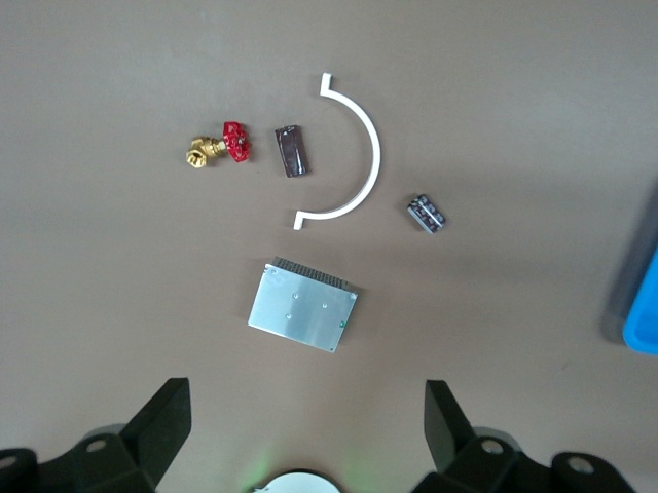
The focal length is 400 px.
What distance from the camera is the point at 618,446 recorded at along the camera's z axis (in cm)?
64.1

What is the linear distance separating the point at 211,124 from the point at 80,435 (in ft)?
1.905

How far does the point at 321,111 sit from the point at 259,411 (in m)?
0.475

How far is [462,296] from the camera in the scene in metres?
0.576

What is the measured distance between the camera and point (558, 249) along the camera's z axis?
0.549 meters

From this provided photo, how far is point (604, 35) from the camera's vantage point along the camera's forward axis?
1.537 ft

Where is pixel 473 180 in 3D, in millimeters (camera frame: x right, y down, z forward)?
(187, -94, 526)

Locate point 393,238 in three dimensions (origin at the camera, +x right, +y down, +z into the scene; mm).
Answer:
(85, -17, 554)

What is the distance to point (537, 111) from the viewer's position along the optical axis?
0.497 m

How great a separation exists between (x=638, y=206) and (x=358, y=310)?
40.4cm

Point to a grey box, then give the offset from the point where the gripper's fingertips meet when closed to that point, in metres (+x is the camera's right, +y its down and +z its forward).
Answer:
[303,306], offset (-0.029, 0.015, 0.386)

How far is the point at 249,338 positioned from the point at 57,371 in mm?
328

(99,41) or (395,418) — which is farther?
(395,418)

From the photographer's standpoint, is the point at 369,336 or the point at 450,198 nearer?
the point at 450,198

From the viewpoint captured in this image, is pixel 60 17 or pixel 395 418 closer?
pixel 60 17

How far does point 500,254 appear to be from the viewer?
1.818 feet

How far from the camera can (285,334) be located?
56.5 centimetres

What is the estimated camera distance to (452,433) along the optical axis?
0.115 m
